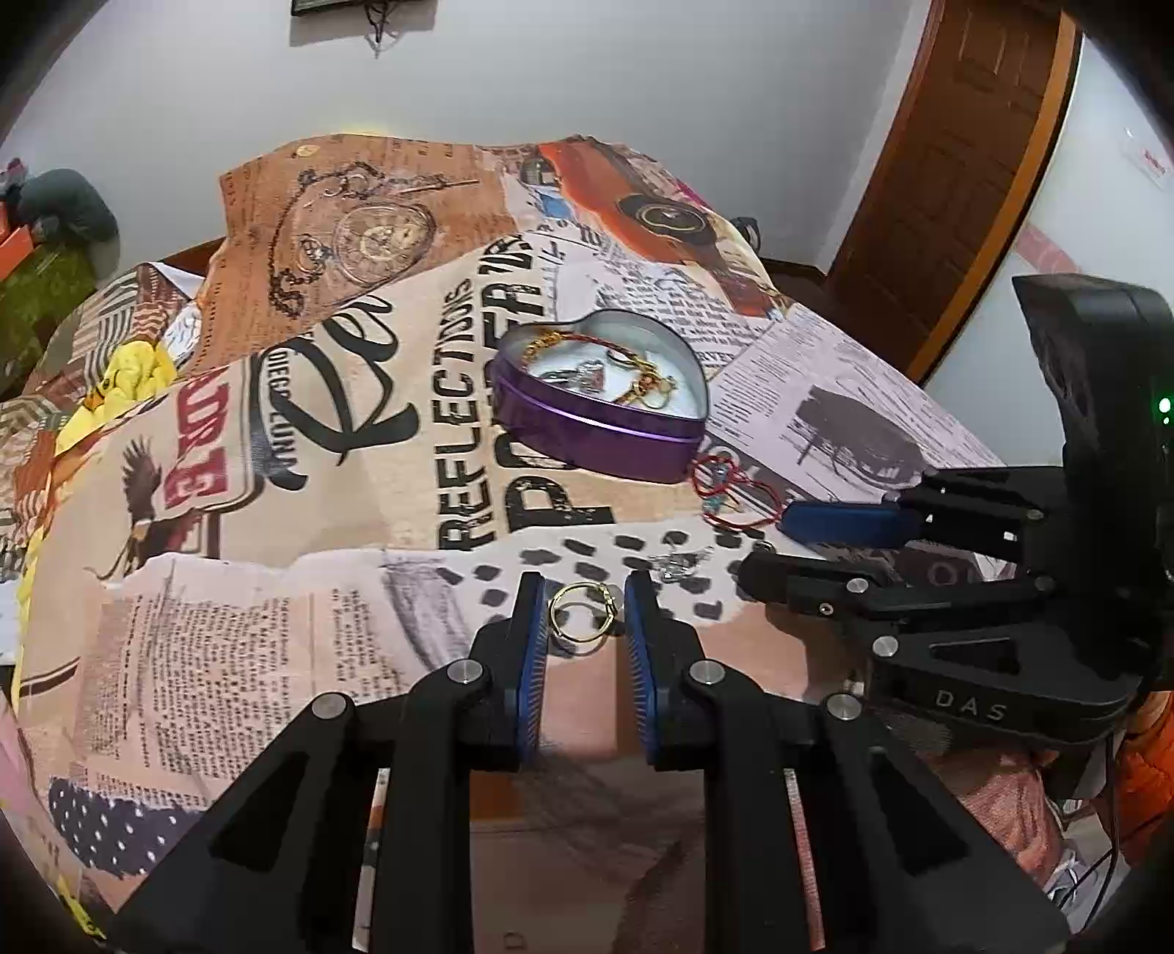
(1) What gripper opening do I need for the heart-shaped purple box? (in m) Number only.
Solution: 0.096
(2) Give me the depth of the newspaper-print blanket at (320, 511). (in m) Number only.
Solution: 0.172
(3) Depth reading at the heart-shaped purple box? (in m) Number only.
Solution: 0.184
